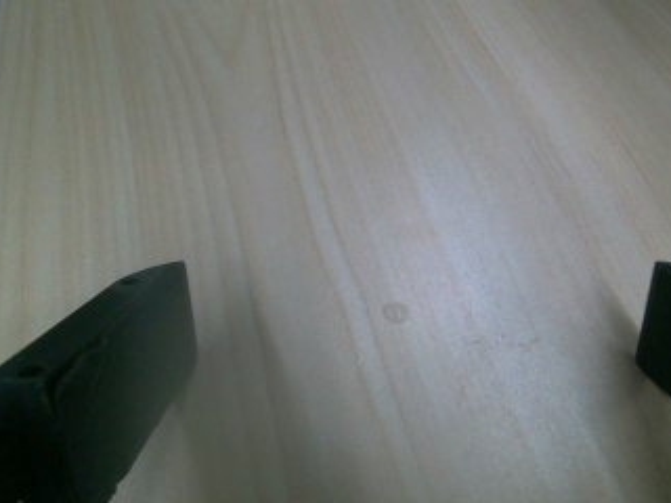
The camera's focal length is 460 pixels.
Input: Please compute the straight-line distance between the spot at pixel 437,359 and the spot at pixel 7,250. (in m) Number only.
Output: 0.104
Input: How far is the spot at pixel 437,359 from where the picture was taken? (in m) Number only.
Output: 0.093
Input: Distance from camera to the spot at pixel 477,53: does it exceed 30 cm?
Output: No.
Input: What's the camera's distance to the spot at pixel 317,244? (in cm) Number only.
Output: 10.8
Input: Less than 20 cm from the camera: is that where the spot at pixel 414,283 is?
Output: Yes.
